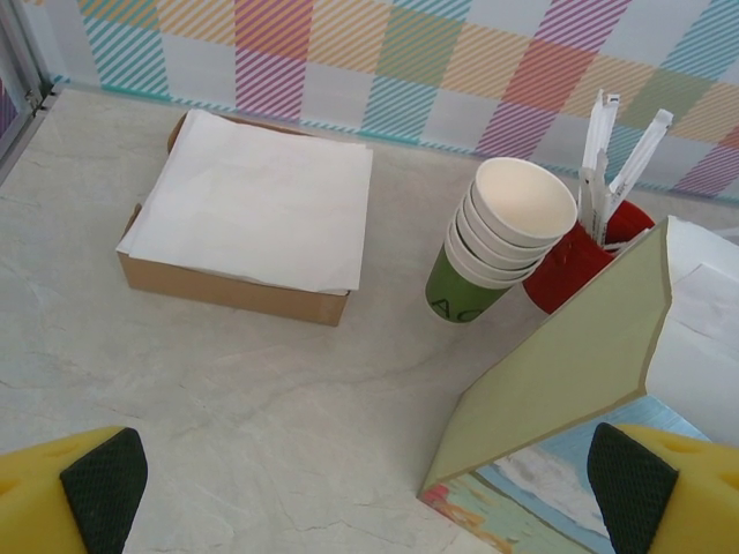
**Question:** is the red holder seen at (575, 260) closer to the camera than the box seen at (640, 351) or farther? one word please
**Answer:** Farther

**Question:** The box seen at (640, 351) doesn't move. Which direction in the frame, up or down, does the red holder seen at (575, 260) have to travel to reach it?
**Answer:** Down

**Question:** Which horizontal direction must the red holder seen at (575, 260) itself travel to be centred in the picture?
**Answer:** Left

**Question:** From the camera's view, is the box seen at (640, 351) positioned to the right of the gripper? Reply YES or NO.
**Answer:** YES

